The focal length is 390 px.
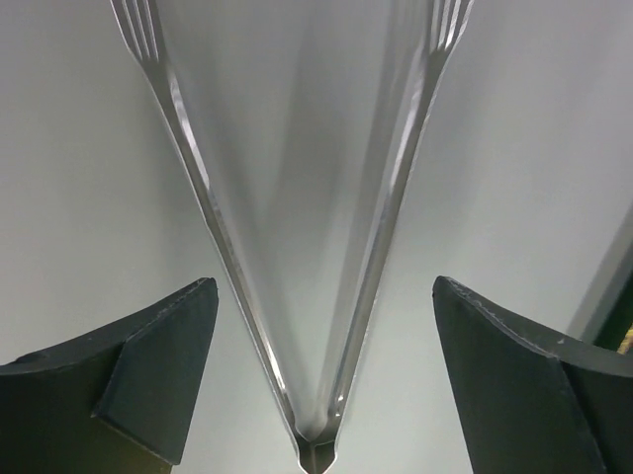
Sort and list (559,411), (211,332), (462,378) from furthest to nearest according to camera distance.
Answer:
(211,332), (462,378), (559,411)

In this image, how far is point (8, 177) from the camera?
169 mm

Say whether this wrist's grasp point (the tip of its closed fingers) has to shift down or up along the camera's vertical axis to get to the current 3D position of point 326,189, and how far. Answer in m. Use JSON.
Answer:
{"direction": "up", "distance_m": 0.042}

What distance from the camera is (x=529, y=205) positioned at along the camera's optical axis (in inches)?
7.48

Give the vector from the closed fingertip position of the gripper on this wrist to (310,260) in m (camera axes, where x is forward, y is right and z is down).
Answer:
(0.043, -0.007, -0.008)

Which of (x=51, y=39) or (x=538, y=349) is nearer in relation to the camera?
(x=538, y=349)

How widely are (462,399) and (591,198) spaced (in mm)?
136

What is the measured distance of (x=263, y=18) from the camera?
6.10 inches

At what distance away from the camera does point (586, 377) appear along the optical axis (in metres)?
0.06

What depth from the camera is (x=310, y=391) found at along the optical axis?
0.22 meters

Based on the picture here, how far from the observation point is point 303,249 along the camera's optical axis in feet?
0.62

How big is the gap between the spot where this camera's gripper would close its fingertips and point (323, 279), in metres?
0.05

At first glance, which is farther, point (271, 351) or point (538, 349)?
point (271, 351)

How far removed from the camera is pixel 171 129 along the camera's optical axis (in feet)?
0.55

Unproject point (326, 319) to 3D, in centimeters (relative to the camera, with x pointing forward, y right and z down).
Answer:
(20.4, 0.3, 4.3)

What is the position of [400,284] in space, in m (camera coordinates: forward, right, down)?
(0.200, 0.041, 0.024)

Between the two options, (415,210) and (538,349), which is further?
(415,210)

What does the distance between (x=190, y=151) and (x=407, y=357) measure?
6.18 inches

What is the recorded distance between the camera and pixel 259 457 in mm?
235

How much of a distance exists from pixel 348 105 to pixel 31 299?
0.594 ft

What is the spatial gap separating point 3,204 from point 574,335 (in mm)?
300

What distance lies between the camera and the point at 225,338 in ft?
0.67

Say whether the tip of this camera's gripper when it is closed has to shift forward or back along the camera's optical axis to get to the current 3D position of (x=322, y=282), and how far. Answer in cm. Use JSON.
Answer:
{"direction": "forward", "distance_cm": 4.8}

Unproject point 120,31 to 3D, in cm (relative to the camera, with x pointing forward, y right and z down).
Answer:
(15.2, -8.0, -8.3)

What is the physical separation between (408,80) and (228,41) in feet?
0.25

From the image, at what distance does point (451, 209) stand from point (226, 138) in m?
0.11

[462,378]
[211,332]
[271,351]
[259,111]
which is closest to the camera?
[462,378]
